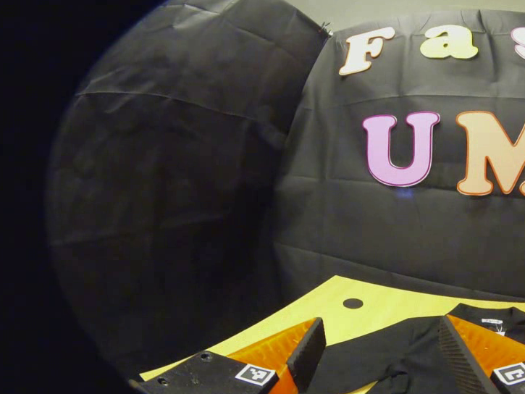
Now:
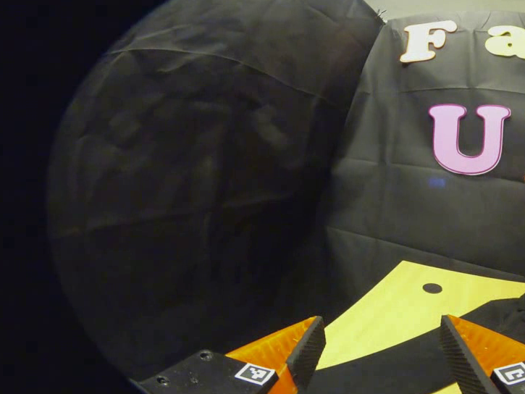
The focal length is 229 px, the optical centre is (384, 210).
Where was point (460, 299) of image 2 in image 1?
[380, 315]
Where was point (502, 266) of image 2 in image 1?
[445, 280]
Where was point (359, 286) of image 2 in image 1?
hidden
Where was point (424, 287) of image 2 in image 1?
[345, 303]
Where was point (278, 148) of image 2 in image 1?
[211, 172]
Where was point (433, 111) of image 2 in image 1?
[366, 123]
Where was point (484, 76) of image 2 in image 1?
[415, 82]
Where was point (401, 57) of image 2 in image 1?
[340, 70]
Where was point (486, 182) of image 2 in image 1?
[420, 192]
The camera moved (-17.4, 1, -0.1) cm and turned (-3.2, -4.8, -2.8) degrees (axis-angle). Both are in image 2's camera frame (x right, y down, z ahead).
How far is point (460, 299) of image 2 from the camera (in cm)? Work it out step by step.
In image 1: (380, 315)
Lens distortion: too large to triangulate
Depth ≈ 49.3 cm
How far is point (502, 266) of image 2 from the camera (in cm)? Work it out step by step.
In image 1: (445, 280)
Lens distortion: too large to triangulate
Depth ≈ 73.1 cm
